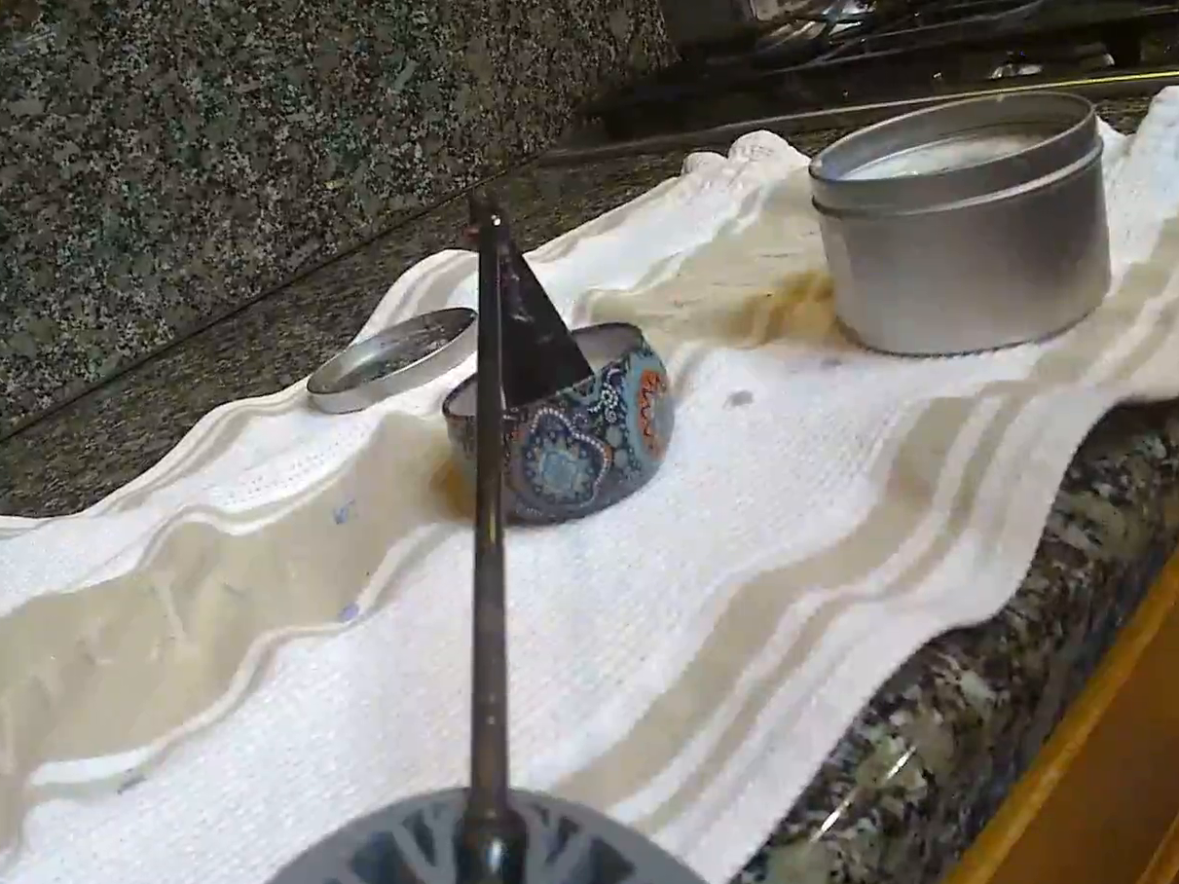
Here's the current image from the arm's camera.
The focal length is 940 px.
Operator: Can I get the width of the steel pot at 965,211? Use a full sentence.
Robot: A gripper closing on the steel pot at 965,211 needs an opening of about 75 mm.
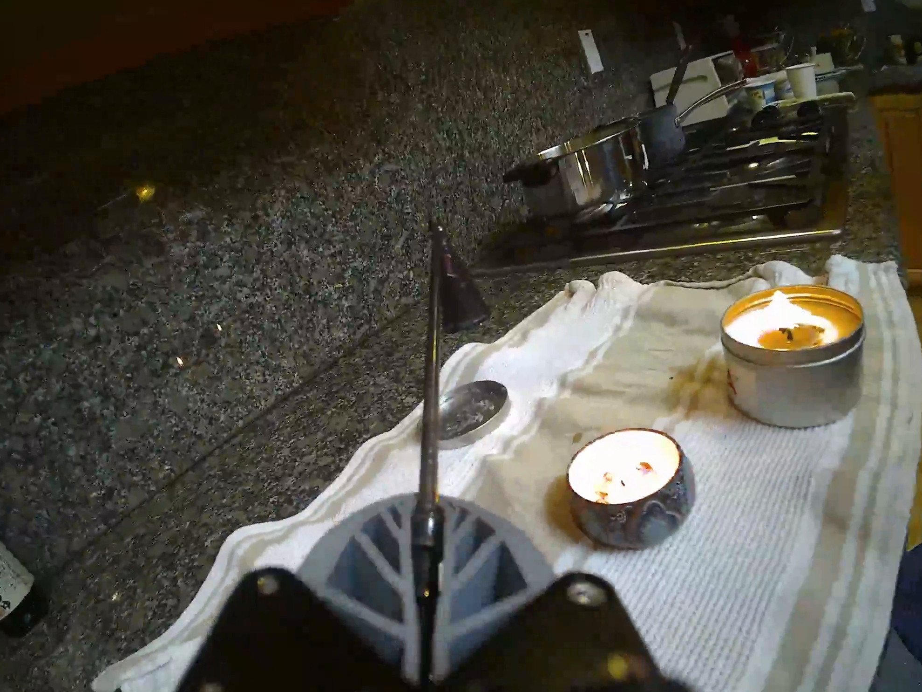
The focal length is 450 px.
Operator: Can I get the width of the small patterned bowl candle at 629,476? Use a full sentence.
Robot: A gripper closing on the small patterned bowl candle at 629,476 needs an opening of about 58 mm.
